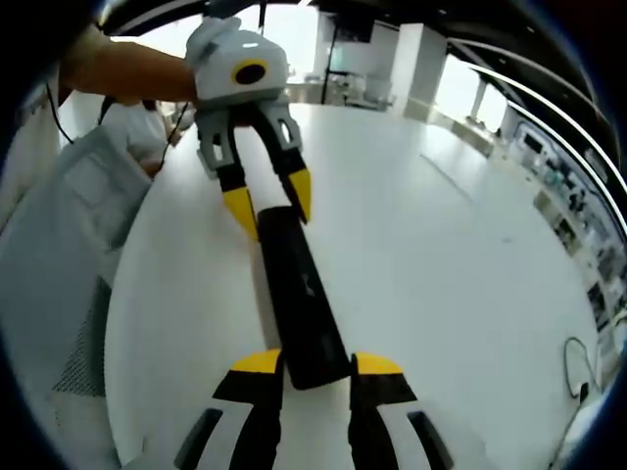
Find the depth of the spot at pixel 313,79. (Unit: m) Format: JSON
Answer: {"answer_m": 1.610}
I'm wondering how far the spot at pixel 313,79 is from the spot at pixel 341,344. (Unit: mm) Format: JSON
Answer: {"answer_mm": 2359}
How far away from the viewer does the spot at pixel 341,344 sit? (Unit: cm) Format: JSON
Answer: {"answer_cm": 11.2}
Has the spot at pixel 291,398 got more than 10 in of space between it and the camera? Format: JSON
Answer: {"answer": false}
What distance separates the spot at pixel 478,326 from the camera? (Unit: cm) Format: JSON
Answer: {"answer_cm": 15.8}
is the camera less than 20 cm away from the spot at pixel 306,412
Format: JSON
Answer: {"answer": true}
